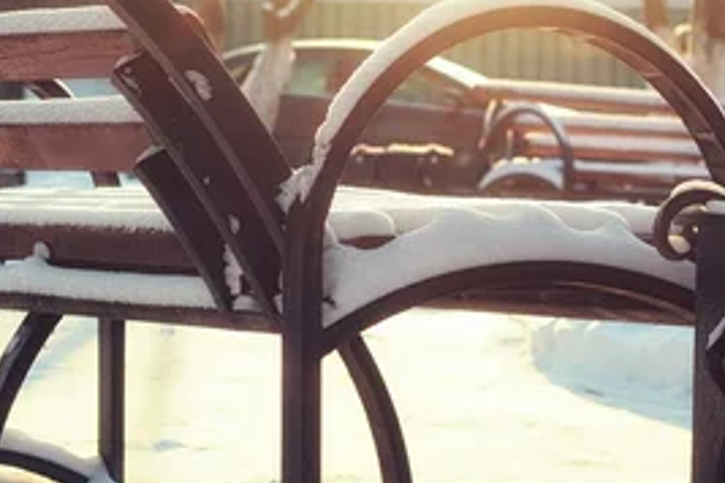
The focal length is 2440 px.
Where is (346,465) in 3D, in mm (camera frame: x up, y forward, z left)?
(-513, 5627, 38)

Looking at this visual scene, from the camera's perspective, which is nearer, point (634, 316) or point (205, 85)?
point (205, 85)

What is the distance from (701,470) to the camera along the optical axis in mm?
3402

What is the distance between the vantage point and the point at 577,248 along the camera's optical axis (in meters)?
3.49

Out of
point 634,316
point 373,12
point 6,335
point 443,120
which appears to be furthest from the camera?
point 373,12

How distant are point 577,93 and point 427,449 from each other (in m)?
6.81

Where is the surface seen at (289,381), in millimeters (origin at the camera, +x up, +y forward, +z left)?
(-185, 3242, 97)

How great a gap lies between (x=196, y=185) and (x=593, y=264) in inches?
23.8

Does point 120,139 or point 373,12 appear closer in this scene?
point 120,139

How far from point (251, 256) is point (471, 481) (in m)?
2.20

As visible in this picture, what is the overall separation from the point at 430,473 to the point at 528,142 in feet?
22.2

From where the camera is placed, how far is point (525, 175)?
37.0ft

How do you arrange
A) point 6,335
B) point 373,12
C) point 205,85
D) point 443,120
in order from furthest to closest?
point 373,12
point 443,120
point 6,335
point 205,85

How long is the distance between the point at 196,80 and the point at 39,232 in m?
0.77

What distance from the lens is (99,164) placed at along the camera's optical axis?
12.0ft

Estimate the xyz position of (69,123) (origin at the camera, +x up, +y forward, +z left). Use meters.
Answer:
(0.18, 3.68, 0.44)

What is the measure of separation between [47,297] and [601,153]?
313 inches

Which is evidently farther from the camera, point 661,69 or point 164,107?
point 661,69

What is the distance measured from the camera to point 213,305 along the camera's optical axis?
138 inches

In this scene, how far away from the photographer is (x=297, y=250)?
3.24 m

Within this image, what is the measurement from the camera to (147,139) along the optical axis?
138 inches

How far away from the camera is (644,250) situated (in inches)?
141

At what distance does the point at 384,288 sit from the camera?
3.31 m
